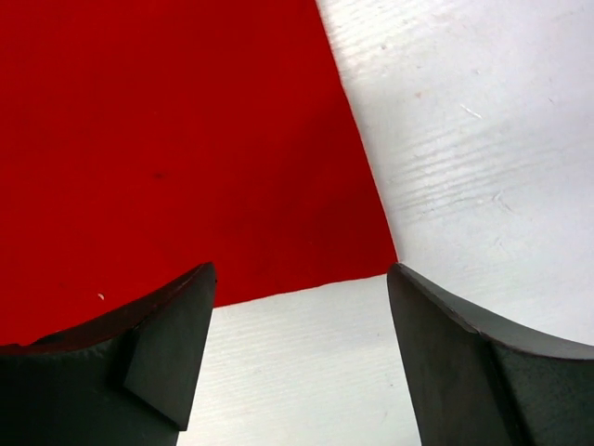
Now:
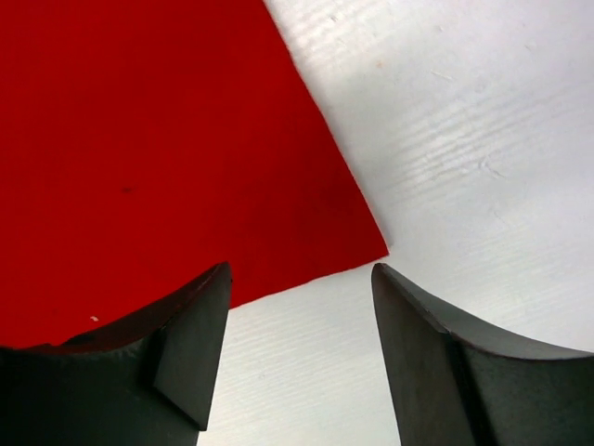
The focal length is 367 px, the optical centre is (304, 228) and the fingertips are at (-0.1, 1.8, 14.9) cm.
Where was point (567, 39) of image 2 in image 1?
[586, 98]
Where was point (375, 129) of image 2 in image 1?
[405, 152]
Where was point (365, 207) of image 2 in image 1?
[384, 221]
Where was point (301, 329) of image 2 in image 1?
[303, 329]
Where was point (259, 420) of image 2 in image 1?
[248, 414]
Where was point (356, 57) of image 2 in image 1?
[398, 85]
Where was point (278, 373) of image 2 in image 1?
[275, 370]
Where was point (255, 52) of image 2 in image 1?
[306, 66]
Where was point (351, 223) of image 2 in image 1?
[368, 234]
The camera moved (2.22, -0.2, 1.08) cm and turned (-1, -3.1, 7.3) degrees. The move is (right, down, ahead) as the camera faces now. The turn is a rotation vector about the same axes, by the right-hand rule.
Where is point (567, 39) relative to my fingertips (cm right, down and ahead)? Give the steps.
Match in image 1: (586, 98)
Lens distortion: small
Without the rotation = (586, 98) rotated by (1, 3.1, -7.3) degrees = (601, 47)
Shift in x = 601 - 567 = 34 px
Pixels from centre = 601 - 304 = 297 px
Depth = (focal length × move right - pixels from centre × move ahead) / shift = (367 × 2.22 - 297 × 1.08) / 34 = (814.74 - 320.76) / 34 = 493.98 / 34 = 14.5 cm
Right of the camera ≈ 10.6 cm
Down from the camera ≈ -7.6 cm
Offset = (right, down, depth) - fingertips = (10.6, -7.6, 14.5) - (-0.1, 1.8, 14.9) = (10.7, -9.4, -0.4) cm
Between the fingers? no
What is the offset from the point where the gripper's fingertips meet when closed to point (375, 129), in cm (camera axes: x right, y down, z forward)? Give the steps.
Match in image 1: (405, 152)
Lens distortion: small
Without the rotation = (405, 152) rotated by (1, 3.1, -7.3) degrees = (416, 130)
Shift in x = 416 - 375 = 41 px
Pixels from centre = 416 - 304 = 112 px
Depth = (focal length × move right - pixels from centre × move ahead) / shift = (367 × 2.22 - 112 × 1.08) / 41 = (814.74 - 120.96) / 41 = 693.78 / 41 = 16.9 cm
Right of the camera = (x - centre x) × depth / focal length = (375 - 304) × 16.9 / 367 = 3.3 cm
Down from the camera = (y - centre y) × depth / focal length = (129 - 228) × 16.9 / 367 = -4.6 cm
Offset = (right, down, depth) - fingertips = (3.3, -4.6, 16.9) - (-0.1, 1.8, 14.9) = (3.4, -6.4, 2.0) cm
Between the fingers? no
